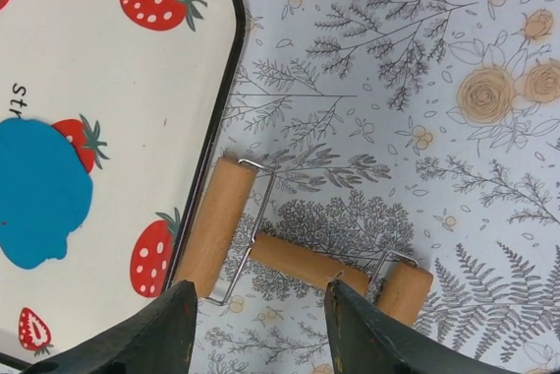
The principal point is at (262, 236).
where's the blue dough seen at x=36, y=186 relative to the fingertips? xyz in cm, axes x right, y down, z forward (-18.5, -5.9, 19.8)
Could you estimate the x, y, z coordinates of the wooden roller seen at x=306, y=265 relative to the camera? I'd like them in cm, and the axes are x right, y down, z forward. (3.3, 2.2, 31.9)
